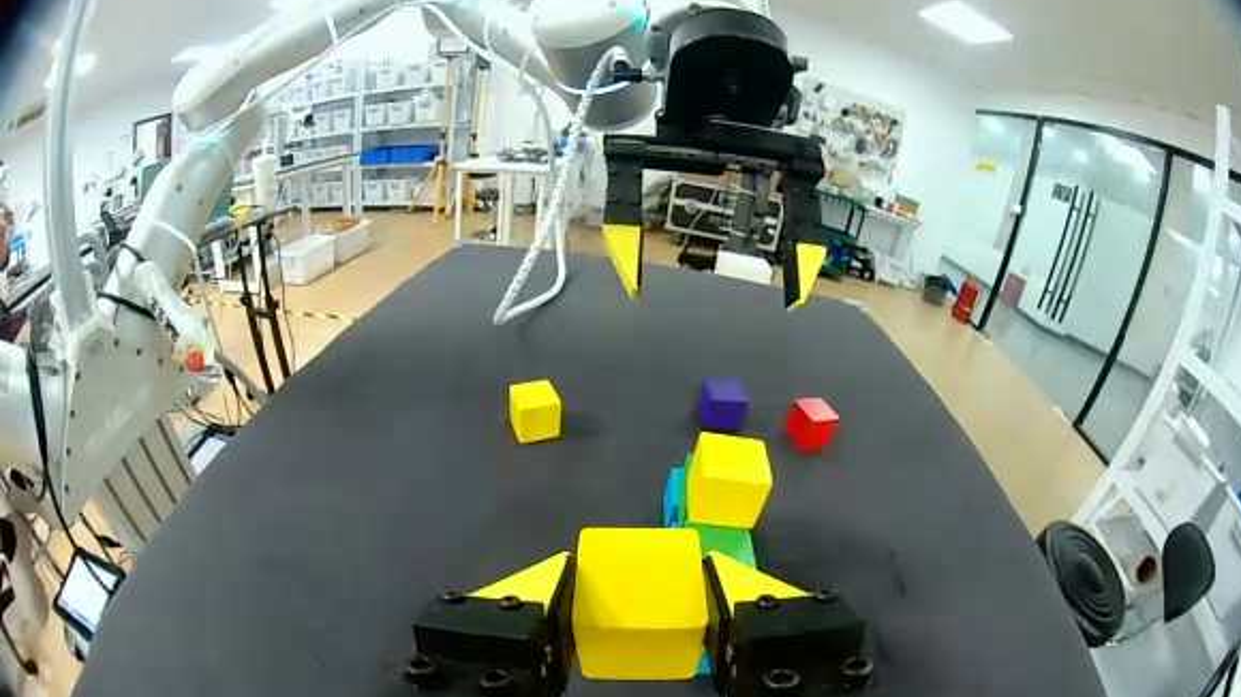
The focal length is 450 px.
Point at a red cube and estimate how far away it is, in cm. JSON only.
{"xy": [809, 426], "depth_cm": 34.1}
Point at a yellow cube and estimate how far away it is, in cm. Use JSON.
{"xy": [730, 469], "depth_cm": 18.5}
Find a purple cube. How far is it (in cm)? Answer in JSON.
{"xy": [719, 398], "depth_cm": 34.2}
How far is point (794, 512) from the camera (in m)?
0.292
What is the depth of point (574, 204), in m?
3.698
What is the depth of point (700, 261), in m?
3.186
